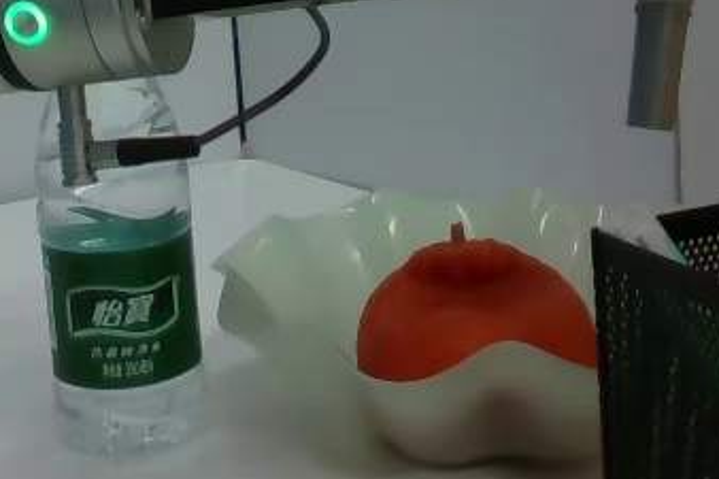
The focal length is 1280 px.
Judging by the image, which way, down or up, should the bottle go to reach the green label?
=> down
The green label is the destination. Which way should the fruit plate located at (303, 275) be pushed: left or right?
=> left
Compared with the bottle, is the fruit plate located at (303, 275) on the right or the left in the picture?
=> right
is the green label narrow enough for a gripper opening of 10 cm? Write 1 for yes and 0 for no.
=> 1
